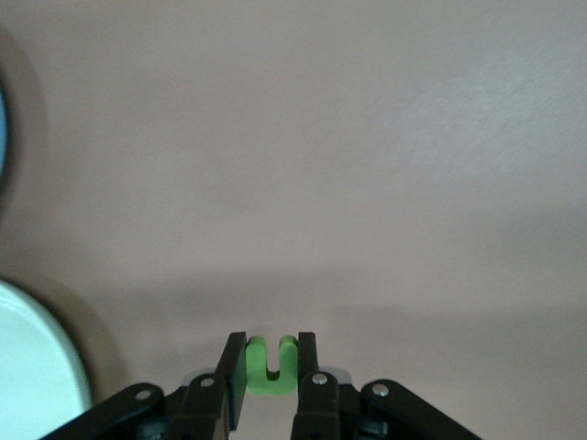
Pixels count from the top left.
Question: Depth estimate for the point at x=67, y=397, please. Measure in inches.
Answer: approx. 9 in

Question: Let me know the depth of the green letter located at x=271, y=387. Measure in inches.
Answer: approx. 6 in

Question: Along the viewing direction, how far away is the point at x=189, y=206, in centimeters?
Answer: approx. 23 cm

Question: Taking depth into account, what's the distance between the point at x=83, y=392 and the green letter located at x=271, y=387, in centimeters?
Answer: approx. 17 cm

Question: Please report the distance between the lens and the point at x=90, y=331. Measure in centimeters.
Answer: approx. 24 cm

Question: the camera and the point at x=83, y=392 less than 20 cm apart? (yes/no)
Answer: no

